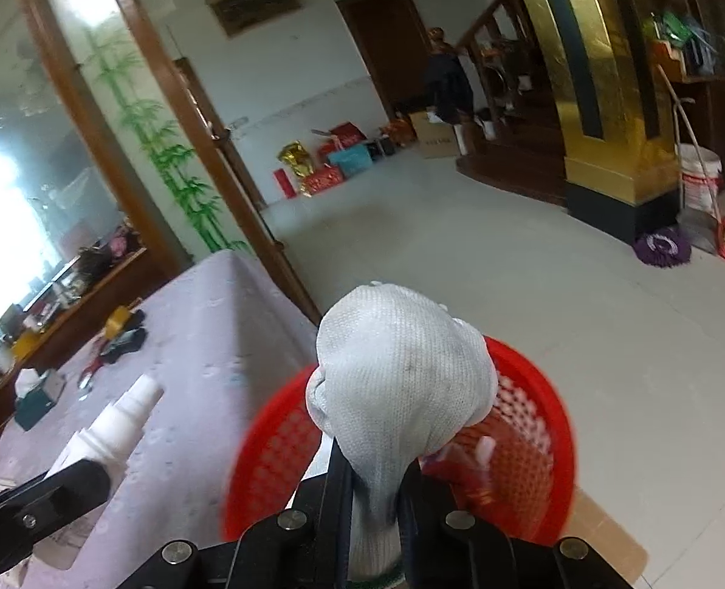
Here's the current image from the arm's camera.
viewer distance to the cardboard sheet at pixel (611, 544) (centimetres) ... 21.5
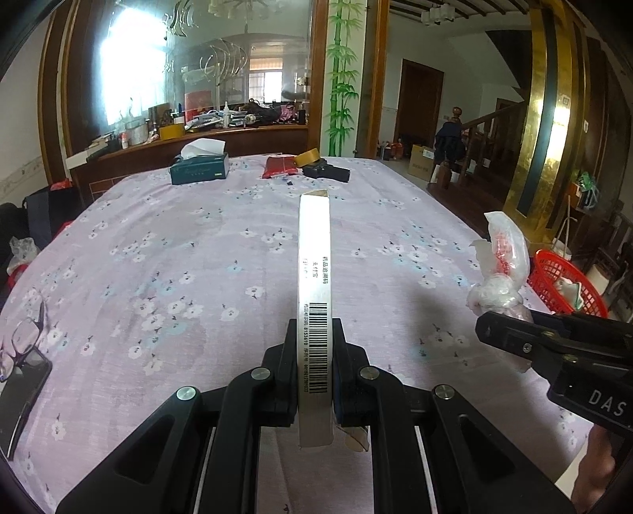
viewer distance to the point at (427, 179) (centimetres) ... 311.9
